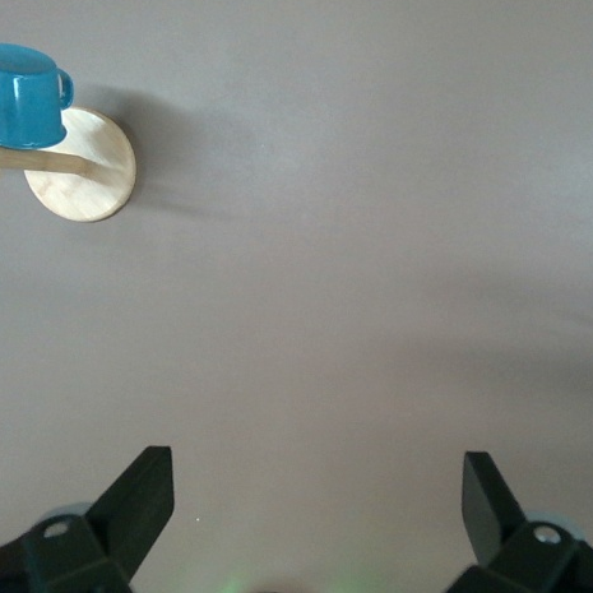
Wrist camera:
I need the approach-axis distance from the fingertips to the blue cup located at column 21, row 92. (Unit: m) 0.277 meters
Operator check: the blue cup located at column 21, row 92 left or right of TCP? left
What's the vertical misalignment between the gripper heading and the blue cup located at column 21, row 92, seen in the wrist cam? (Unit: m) up by 0.211 meters
